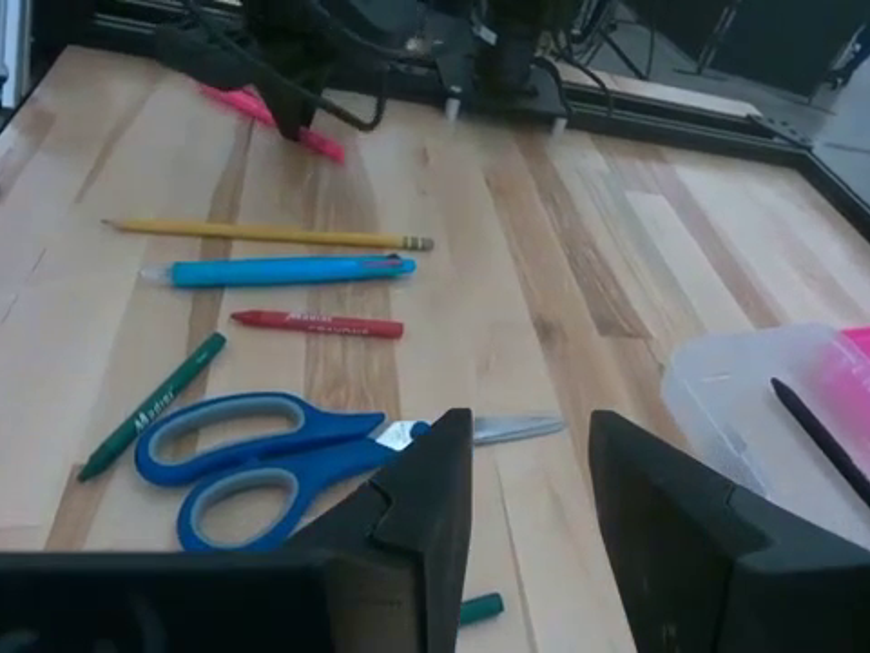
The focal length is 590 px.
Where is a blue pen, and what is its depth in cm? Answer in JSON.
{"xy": [280, 271], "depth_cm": 32.3}
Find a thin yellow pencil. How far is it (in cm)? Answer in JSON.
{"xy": [267, 233], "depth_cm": 35.2}
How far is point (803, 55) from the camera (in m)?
3.624
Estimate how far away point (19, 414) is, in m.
0.239
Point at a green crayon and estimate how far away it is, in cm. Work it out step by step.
Pixel: (160, 403)
Edges: (81, 479), (221, 335)
Apparent size = sqrt((221 - 81)^2 + (479 - 335)^2) = 201 px
Real size ≈ 8.6 cm
Distance from the camera = focal length * real size / apparent size = 590 * 8.6 / 201 = 25.2 cm
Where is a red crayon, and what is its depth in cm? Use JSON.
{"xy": [316, 323], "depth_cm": 31.1}
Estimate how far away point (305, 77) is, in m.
0.364
